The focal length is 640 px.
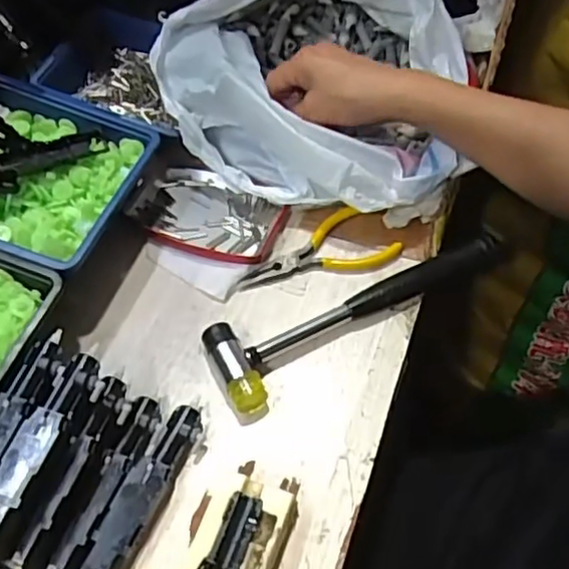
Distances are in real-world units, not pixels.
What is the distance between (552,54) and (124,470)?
0.429 metres

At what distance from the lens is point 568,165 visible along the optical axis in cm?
41.5

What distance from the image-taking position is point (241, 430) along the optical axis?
1.408 feet

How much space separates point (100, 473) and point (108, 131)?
264 millimetres

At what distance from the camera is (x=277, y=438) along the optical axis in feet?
1.399

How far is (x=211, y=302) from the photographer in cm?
48.2

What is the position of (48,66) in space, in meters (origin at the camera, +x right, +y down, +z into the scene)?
(-0.204, -0.189, 0.546)

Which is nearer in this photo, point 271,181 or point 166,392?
point 166,392

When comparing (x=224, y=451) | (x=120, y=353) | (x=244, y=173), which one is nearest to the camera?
(x=224, y=451)

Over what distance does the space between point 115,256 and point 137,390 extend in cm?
11.2

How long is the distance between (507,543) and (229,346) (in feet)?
0.733

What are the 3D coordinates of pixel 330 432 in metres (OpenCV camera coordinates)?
(0.030, 0.096, 0.428)

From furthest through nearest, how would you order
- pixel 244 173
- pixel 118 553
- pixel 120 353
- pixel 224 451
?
1. pixel 244 173
2. pixel 120 353
3. pixel 224 451
4. pixel 118 553

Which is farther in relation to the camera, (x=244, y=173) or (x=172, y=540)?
(x=244, y=173)

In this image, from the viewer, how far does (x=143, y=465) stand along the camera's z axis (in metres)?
0.399

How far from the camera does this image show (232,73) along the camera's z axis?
1.598ft

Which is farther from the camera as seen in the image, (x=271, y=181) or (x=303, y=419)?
(x=271, y=181)

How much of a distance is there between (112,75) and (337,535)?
1.408 ft

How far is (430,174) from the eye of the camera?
0.471 m

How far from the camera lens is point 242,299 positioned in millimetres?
485

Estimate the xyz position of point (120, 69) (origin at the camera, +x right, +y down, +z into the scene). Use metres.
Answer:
(-0.151, -0.199, 0.583)

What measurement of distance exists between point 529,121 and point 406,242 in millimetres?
132

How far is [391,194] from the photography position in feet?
1.566
